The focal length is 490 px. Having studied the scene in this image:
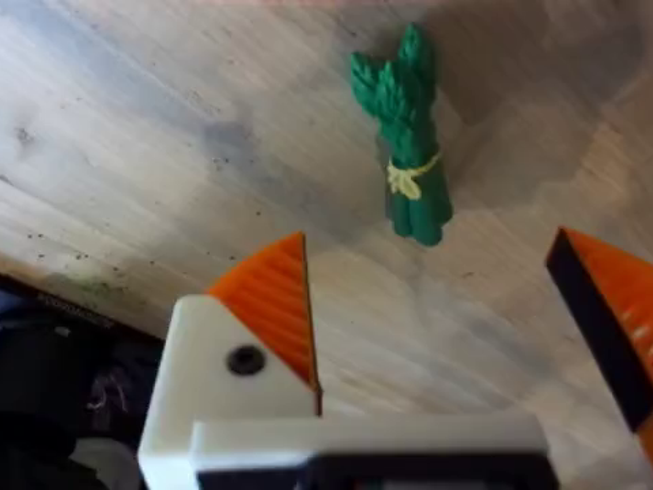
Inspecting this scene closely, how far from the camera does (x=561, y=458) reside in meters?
0.421

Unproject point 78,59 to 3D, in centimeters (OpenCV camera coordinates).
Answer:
(-10.0, -7.5, 19.8)

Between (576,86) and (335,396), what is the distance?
0.238 metres

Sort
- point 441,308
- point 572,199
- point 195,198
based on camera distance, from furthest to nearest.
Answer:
point 441,308, point 572,199, point 195,198

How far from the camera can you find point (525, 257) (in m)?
0.285

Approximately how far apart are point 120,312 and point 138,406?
0.077 metres

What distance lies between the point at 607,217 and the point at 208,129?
21.5cm

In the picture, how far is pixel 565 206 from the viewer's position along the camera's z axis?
266 millimetres

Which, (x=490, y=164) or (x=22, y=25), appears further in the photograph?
(x=490, y=164)

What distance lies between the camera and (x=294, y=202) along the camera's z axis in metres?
0.248

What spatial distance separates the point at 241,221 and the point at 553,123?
157 mm

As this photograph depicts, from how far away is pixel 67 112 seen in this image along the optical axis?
211mm

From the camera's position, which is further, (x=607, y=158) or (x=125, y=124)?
(x=607, y=158)

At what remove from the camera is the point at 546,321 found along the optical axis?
1.047ft

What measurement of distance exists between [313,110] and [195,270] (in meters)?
0.109

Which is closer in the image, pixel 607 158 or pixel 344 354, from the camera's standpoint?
pixel 607 158

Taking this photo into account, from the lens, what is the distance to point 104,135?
21.8cm

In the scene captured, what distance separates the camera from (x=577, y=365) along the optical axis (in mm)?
348

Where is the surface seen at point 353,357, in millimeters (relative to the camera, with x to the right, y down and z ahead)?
(17, 73, 322)

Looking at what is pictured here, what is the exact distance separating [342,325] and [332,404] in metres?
0.079

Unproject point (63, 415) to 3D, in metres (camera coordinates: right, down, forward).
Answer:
(-0.132, 0.086, 0.244)

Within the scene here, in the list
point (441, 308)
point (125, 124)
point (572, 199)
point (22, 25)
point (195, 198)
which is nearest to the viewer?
point (22, 25)

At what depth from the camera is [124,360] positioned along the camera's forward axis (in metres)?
0.292
